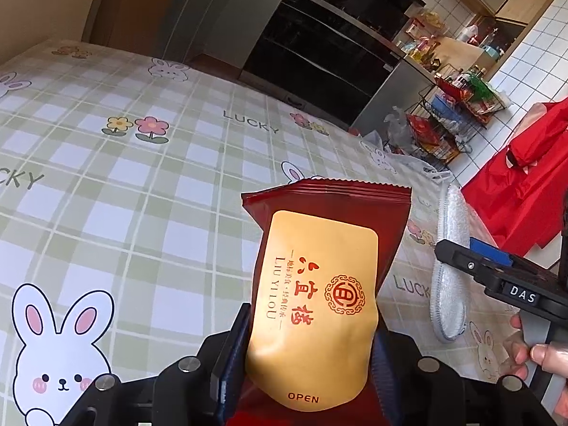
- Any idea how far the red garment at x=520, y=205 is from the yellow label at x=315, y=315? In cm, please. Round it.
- It comes to 106 cm.
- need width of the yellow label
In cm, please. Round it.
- Just about 4 cm.
